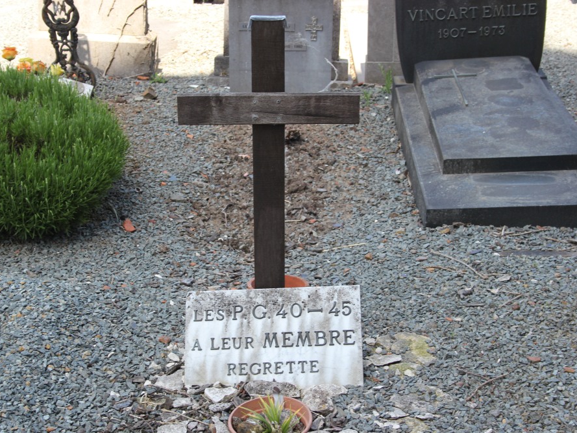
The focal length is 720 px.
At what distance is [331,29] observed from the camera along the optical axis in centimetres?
666

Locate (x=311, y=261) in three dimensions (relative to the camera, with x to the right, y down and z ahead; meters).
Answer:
(0.13, 0.27, 4.26)

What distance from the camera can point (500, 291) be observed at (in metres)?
3.66

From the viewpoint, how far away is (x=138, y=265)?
13.5ft

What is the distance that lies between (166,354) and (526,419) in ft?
5.01

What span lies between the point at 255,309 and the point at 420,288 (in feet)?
3.71

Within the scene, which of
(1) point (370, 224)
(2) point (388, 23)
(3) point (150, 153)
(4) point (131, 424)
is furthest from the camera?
(2) point (388, 23)

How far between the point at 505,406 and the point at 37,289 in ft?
7.39

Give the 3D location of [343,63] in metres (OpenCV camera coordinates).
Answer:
(0.54, -1.49, 7.03)

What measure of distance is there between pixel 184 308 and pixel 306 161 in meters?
2.36

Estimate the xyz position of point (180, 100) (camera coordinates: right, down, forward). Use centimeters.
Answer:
(-43, -46, 289)

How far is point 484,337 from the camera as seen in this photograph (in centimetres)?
326

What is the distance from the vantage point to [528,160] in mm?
4823

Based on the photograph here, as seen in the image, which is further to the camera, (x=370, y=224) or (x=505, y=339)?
(x=370, y=224)

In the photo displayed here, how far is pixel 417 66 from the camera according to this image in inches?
236

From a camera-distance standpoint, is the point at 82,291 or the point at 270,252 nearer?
the point at 270,252

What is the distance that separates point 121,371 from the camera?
3075mm

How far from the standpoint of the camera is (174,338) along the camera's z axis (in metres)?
3.33

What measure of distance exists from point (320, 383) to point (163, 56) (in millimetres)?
6068

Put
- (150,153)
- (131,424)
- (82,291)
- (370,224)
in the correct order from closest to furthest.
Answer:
(131,424) → (82,291) → (370,224) → (150,153)

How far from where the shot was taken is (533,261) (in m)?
3.97

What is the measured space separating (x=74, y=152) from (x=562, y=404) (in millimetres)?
3001

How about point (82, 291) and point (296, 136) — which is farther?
point (296, 136)
